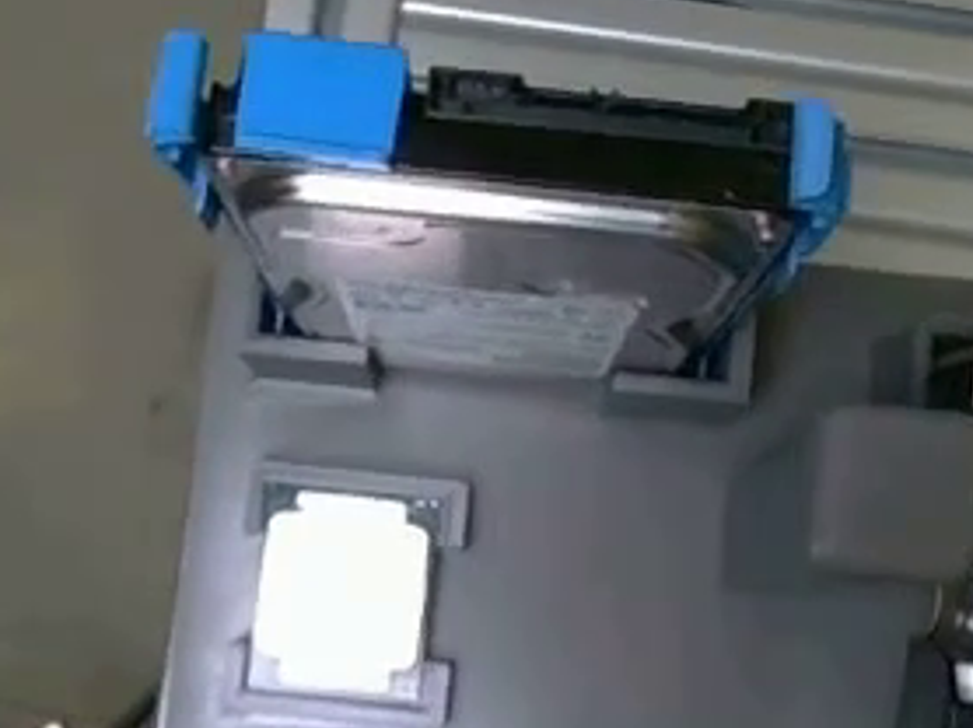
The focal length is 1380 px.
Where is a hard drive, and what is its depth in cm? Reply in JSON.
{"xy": [446, 222], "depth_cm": 23.5}
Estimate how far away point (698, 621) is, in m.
0.369
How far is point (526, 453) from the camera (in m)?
0.372
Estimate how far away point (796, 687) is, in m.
0.368
